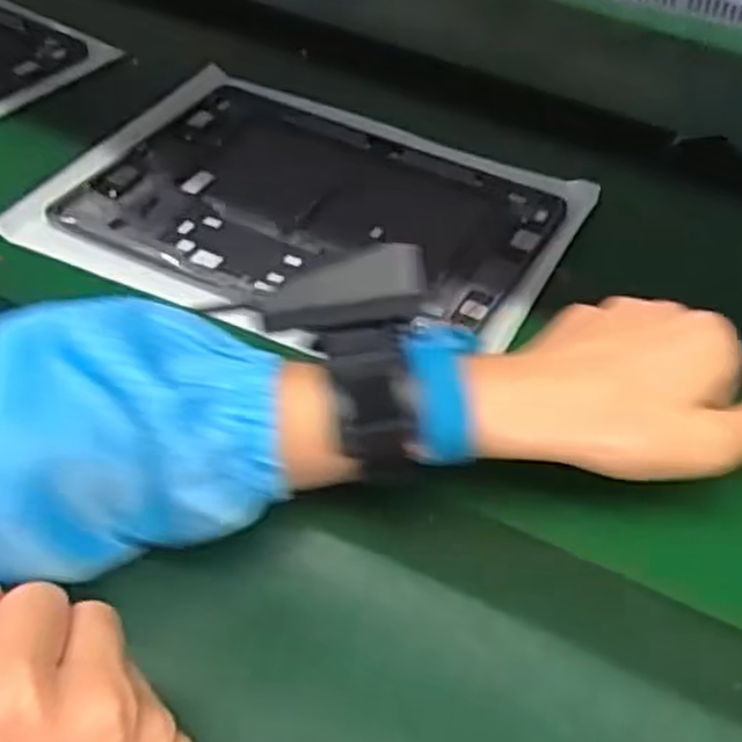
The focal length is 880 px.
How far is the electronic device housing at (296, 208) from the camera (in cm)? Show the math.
Edges: (50, 214), (563, 204)
Physical size: about 30.1 cm
Size in pixels = sqrt((563 - 50)^2 + (214 - 204)^2) = 513 px
Distance from the camera = focal length * physical size / size in pixels = 880 * 30.1 / 513 = 51.6 cm
